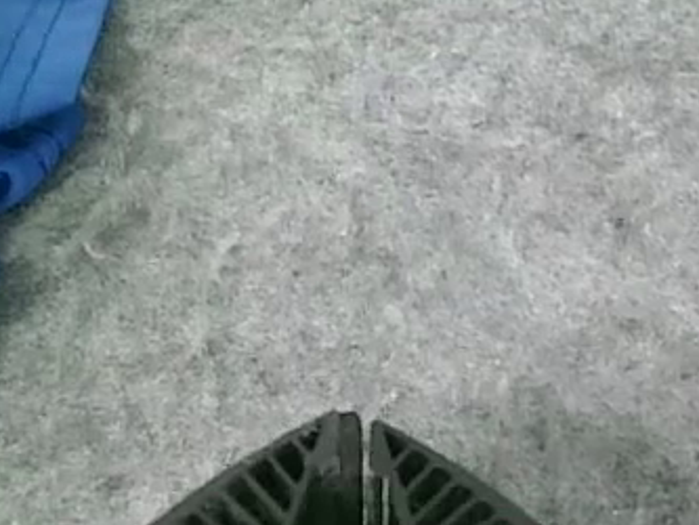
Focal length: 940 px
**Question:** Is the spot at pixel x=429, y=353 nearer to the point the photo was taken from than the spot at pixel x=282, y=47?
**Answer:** yes

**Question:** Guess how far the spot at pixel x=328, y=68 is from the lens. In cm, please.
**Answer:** 24

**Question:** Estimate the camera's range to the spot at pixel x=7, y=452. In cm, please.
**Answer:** 20

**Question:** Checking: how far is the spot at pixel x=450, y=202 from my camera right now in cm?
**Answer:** 22

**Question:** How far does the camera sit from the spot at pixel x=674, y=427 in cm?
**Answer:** 19

